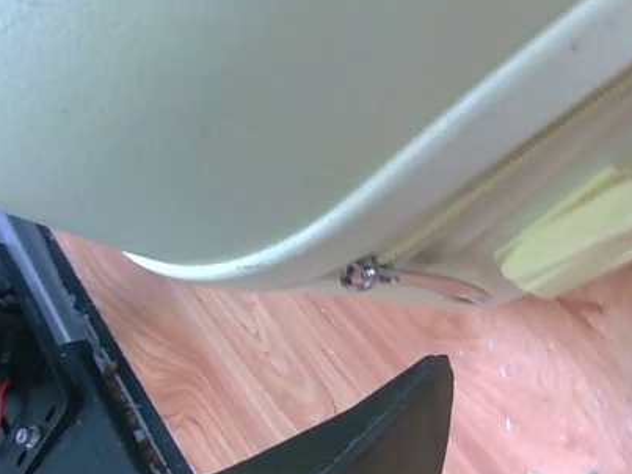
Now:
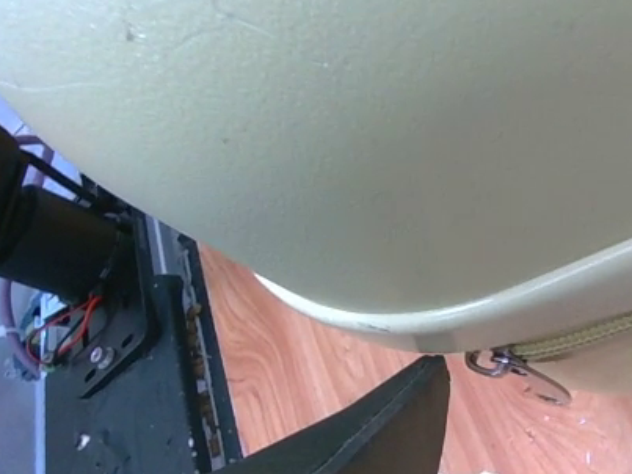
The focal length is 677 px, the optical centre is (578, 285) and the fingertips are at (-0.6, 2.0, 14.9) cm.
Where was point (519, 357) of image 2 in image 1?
[383, 265]
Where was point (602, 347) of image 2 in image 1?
[453, 239]
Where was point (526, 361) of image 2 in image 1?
[390, 268]
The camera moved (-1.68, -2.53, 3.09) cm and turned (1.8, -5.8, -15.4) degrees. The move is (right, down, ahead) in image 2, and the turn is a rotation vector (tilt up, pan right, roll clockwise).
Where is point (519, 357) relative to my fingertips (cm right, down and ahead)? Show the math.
Same point in image 1: (383, 265)
Lens distortion: small
With the camera's turn undone = (383, 265) rotated by (-1.8, 5.8, 15.4) degrees = (464, 245)
Parallax in y = 245 - 357 = -112 px
Pixels from centre = 245 - 285 = -40 px
Depth = (focal length · move down - pixels from centre · move ahead) / parallax = (677 · (-2.53) - (-40) · 3.09) / (-112) = (-1712.81 - (-123.6)) / (-112) = -1589.21 / (-112) = 14.2 cm
Right of the camera = (x - centre x) · depth / focal length = (519 - 578) · 14.2 / 677 = -1.2 cm
Down from the camera = (y - centre y) · depth / focal length = (357 - 285) · 14.2 / 677 = 1.5 cm
From the fingertips = (right, down, depth) - fingertips = (-1.2, 1.5, 14.2) - (-0.6, 2.0, 14.9) = (-0.6, -0.5, -0.7) cm
Would closing now pinch that exact spot? yes
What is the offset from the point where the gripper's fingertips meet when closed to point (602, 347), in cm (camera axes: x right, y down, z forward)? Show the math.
Same point in image 1: (453, 239)
Lens distortion: small
With the camera's turn undone = (453, 239) rotated by (-1.8, 5.8, 15.4) degrees = (536, 239)
Parallax in y = 239 - 347 = -108 px
Pixels from centre = 239 - 285 = -46 px
Depth = (focal length · move down - pixels from centre · move ahead) / parallax = (677 · (-2.53) - (-46) · 3.09) / (-108) = (-1712.81 - (-142.14)) / (-108) = -1570.67 / (-108) = 14.5 cm
Right of the camera = (x - centre x) · depth / focal length = (602 - 578) · 14.5 / 677 = 0.5 cm
Down from the camera = (y - centre y) · depth / focal length = (347 - 285) · 14.5 / 677 = 1.3 cm
From the fingertips = (right, down, depth) - fingertips = (0.5, 1.3, 14.5) - (-0.6, 2.0, 14.9) = (1.1, -0.7, -0.4) cm
Would closing now pinch that exact spot? yes
